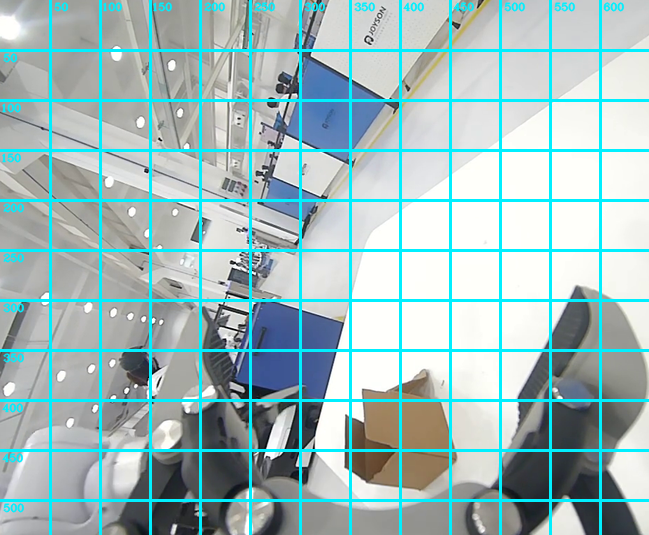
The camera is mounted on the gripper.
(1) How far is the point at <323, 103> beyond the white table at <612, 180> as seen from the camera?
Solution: 3.91 m.
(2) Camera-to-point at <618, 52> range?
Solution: 1.13 m.
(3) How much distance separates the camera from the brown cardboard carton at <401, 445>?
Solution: 0.36 m.
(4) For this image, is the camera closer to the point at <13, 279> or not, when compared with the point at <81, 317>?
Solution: Yes.
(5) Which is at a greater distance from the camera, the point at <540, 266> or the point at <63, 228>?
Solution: The point at <63, 228>.
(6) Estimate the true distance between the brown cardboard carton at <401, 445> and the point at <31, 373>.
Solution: 6.67 m.
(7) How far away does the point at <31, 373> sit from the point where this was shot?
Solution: 5.17 m.
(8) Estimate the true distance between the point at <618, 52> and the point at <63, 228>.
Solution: 6.19 m.
